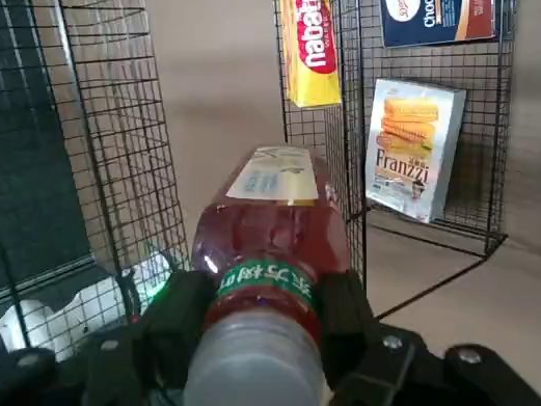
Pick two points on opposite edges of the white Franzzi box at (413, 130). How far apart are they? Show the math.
Physical span: about 15.8 cm
Opposite edges: (401, 213), (421, 83)
Span in pixels = sqrt((421 - 401)^2 + (213 - 83)^2) = 132 px
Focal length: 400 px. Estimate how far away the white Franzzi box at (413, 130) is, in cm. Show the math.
Distance from the camera = focal length * physical span / span in pixels = 400 * 15.8 / 132 = 47.9 cm
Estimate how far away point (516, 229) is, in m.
0.456
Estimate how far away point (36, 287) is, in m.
1.585
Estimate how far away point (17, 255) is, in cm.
152.4
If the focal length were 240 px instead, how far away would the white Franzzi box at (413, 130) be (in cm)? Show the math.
Distance from the camera = focal length * physical span / span in pixels = 240 * 15.8 / 132 = 28.7 cm
